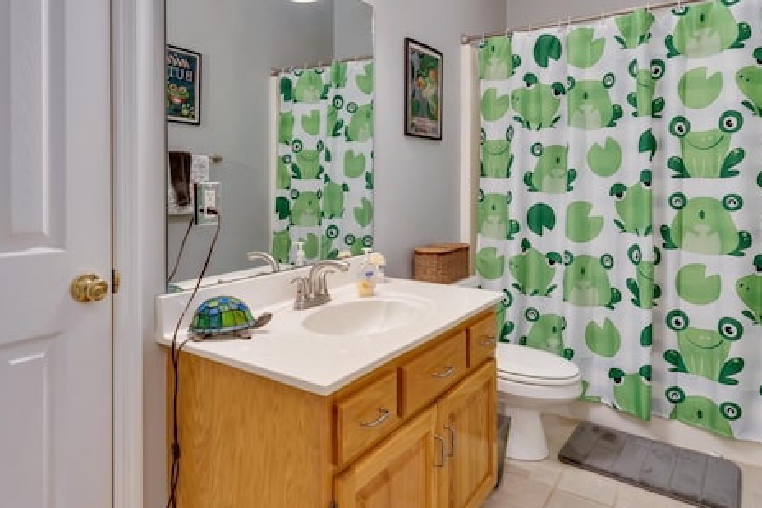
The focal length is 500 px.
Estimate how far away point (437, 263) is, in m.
2.275
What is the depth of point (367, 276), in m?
1.774
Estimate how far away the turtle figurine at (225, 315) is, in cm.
126.2
